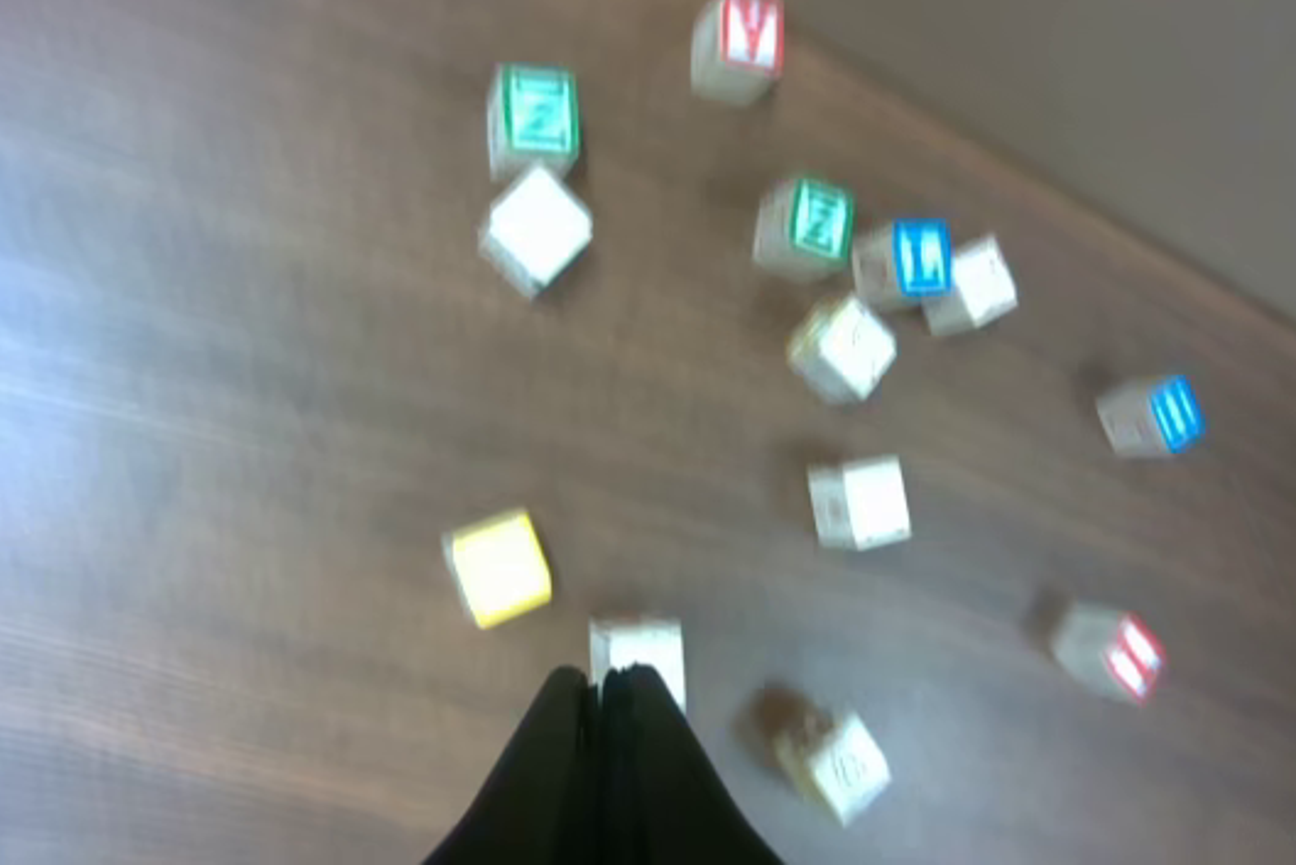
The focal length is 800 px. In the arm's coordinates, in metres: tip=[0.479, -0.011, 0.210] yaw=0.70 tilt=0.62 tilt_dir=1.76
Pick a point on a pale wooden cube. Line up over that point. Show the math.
Pale wooden cube: pixel (535, 236)
Going straight down, the gripper lands at: (413, 554)
Offset right in the image ≈ 0.037 m
Offset up in the image ≈ 0.119 m
Image right, in the arm's axes = (cos(yaw), sin(yaw)) = (cos(0.70), sin(0.70)) = (0.765, 0.644)
Image up, in the arm's axes = (-sin(yaw), cos(yaw)) = (-0.644, 0.765)
Move = offset right × image right + offset up × image up = 0.037 × (0.765, 0.644) + 0.119 × (-0.644, 0.765) = (-0.048, 0.115) m
Target = tip + move = (0.479, -0.011) + (-0.048, 0.115) = (0.431, 0.104) m
Length of the move = √((-0.048)² + 0.115²) = 0.125 m
Lined up before the move (within 0.02 m)? 0.125 ≥ 0.02, so no
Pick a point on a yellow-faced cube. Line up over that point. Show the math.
Yellow-faced cube: pixel (491, 550)
Going straight down, the gripper lands at: (413, 554)
Offset right in the image ≈ 0.024 m
Offset up in the image ≈ 0.003 m
Image right, in the arm's axes = (cos(yaw), sin(yaw)) = (cos(0.70), sin(0.70)) = (0.765, 0.644)
Image up, in the arm's axes = (-sin(yaw), cos(yaw)) = (-0.644, 0.765)
Move = offset right × image right + offset up × image up = 0.024 × (0.765, 0.644) + 0.003 × (-0.644, 0.765) = (0.016, 0.018) m
Target = tip + move = (0.479, -0.011) + (0.016, 0.018) = (0.495, 0.007) m
Length of the move = √(0.016² + 0.018²) = 0.024 m
Lined up before the move (within 0.02 m)? 0.024 ≥ 0.02, so no
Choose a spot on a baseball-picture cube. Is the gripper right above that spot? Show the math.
Baseball-picture cube: pixel (736, 55)
Going straight down, the gripper lands at: (413, 554)
Offset right in the image ≈ 0.121 m
Offset up in the image ≈ 0.206 m
Image right, in the arm's axes = (cos(yaw), sin(yaw)) = (cos(0.70), sin(0.70)) = (0.765, 0.644)
Image up, in the arm's axes = (-sin(yaw), cos(yaw)) = (-0.644, 0.765)
Move = offset right × image right + offset up × image up = 0.121 × (0.765, 0.644) + 0.206 × (-0.644, 0.765) = (-0.040, 0.236) m
Target = tip + move = (0.479, -0.011) + (-0.040, 0.236) = (0.439, 0.225) m
Length of the move = √((-0.040)² + 0.236²) = 0.239 m
Lined up (within 0.02 m)? 0.239 ≥ 0.02, so no
